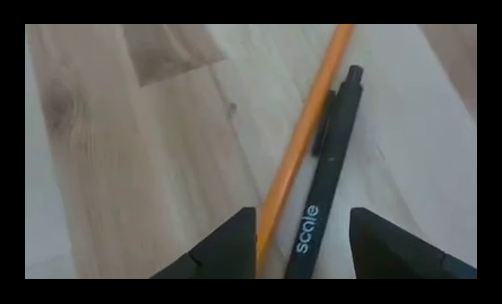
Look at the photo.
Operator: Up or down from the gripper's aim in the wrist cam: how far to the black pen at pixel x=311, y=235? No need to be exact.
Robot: Down by 19 mm.
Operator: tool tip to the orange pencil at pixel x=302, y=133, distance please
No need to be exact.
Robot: About 53 mm.
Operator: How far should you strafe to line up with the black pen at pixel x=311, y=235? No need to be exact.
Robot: Right by 5 mm.
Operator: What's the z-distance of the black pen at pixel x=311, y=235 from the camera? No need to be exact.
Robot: About 137 mm.
